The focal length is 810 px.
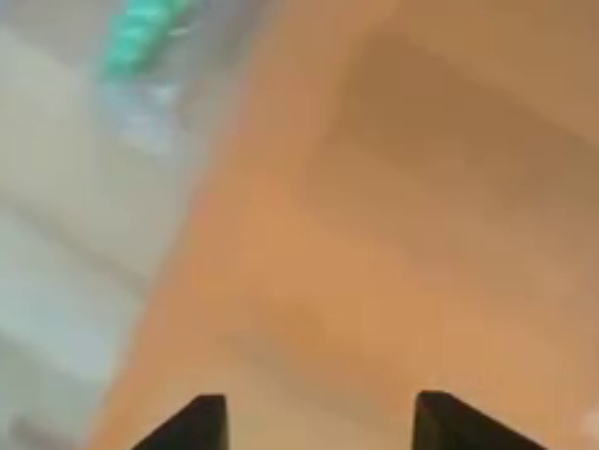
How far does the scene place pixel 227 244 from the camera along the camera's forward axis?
0.656 feet

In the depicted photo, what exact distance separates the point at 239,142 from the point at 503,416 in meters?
0.092

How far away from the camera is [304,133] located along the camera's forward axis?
181 millimetres

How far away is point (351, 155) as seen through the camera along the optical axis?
0.179 m

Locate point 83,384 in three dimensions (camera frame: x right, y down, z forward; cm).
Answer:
(-6.5, 4.7, 23.6)

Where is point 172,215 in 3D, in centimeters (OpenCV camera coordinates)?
(-3.2, -0.2, 20.1)

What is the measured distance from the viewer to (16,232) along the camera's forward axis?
0.217 metres

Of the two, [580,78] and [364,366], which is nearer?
[580,78]

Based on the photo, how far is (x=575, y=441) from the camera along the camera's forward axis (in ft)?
0.640

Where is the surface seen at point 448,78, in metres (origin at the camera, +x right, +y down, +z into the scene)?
(0.029, -0.029, 0.166)

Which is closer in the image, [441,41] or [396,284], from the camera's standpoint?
[441,41]

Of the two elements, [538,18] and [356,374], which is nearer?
[538,18]

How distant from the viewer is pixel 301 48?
172mm

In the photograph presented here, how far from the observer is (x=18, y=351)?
23.7 centimetres

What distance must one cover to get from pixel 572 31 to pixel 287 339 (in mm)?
99

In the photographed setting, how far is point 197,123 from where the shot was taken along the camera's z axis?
0.617ft

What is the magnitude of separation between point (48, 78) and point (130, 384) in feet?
0.294

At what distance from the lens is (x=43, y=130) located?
7.88 inches

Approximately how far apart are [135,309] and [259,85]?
2.95 inches

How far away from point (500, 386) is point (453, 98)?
0.235ft

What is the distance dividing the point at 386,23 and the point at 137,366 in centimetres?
11.9
